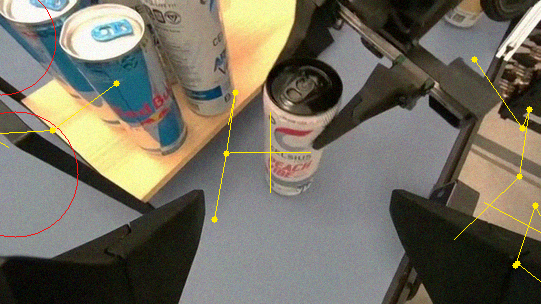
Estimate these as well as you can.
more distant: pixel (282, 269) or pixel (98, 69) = Pixel (282, 269)
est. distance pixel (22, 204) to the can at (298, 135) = 12.0 inches
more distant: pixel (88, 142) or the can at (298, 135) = Pixel (88, 142)
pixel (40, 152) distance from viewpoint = 5.8 inches
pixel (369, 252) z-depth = 11.0 inches
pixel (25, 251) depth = 10.3 inches
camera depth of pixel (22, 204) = 11.2 inches
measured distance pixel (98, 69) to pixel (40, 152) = 2.3 inches
